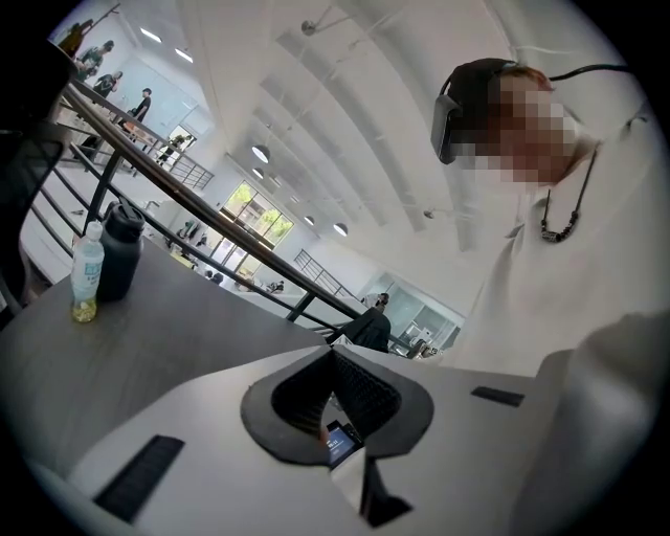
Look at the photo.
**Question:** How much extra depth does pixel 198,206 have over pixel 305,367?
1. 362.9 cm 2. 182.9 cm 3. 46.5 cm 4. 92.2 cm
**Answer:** 3

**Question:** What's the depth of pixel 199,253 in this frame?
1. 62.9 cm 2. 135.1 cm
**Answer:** 1

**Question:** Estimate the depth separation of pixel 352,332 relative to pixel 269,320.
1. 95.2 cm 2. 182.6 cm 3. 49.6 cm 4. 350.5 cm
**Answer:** 3

